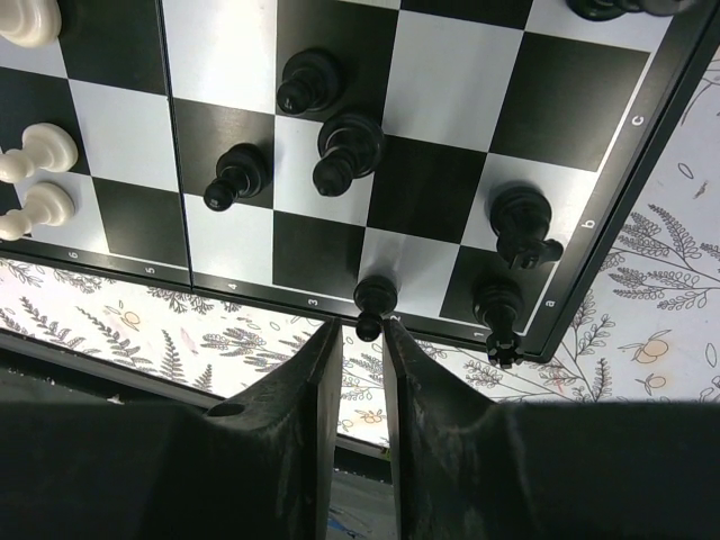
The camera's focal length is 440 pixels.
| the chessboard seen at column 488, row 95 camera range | 118 mm |
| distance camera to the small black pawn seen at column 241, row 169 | 133 mm |
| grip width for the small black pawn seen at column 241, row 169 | 14 mm |
